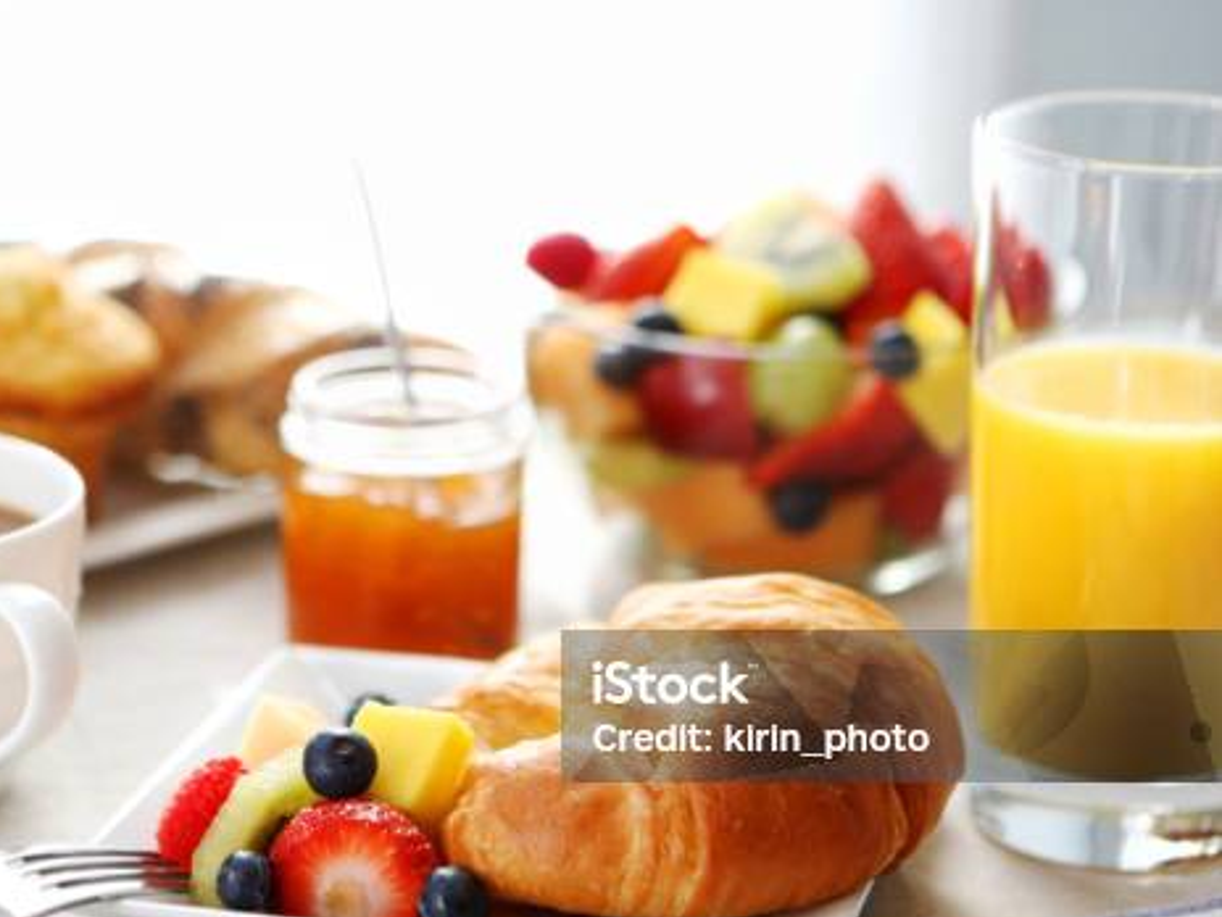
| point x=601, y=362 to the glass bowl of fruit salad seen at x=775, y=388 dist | 5 cm |
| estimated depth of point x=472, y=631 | 103 cm |
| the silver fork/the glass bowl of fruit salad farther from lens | The glass bowl of fruit salad |
